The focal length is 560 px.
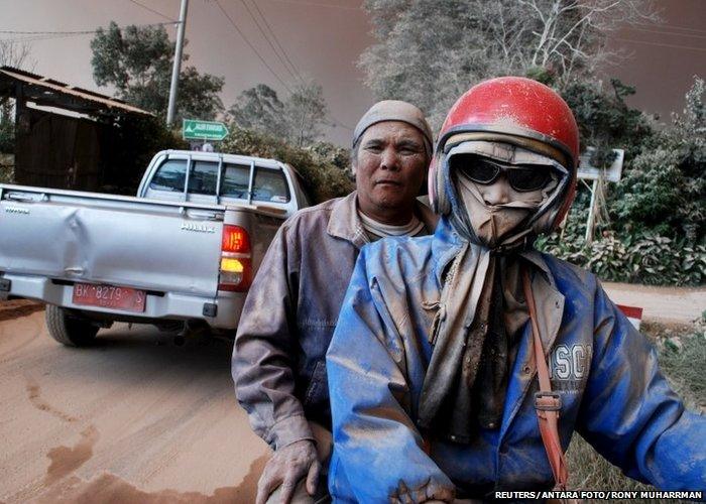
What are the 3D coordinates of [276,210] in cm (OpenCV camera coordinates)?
(-79, -44, 580)

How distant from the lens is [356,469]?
1.11 meters

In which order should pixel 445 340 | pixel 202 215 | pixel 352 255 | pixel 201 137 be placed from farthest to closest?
pixel 201 137 > pixel 202 215 > pixel 352 255 > pixel 445 340

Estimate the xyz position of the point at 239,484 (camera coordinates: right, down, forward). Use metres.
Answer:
(-0.66, 1.35, 3.24)

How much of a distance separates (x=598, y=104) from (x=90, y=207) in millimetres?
11375

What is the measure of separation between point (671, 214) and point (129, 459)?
40.0 ft

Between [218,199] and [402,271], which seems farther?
[218,199]

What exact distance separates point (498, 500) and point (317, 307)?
87cm

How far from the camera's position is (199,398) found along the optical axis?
4.52 metres

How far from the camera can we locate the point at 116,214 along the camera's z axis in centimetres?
419

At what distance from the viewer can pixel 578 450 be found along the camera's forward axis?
10.2ft

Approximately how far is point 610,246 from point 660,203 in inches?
53.2

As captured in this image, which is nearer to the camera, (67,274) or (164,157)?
(67,274)

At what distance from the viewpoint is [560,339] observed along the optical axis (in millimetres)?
1288

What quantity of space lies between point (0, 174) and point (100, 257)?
8553mm

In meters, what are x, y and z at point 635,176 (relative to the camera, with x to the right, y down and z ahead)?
(6.14, -1.63, 12.12)

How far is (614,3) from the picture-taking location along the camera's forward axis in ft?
61.7

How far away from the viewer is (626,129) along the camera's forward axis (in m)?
12.7

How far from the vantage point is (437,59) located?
79.3ft

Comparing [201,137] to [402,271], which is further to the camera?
[201,137]

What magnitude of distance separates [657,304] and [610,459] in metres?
9.70

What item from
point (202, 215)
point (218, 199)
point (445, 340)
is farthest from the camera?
point (218, 199)

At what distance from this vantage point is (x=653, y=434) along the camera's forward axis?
50.8 inches
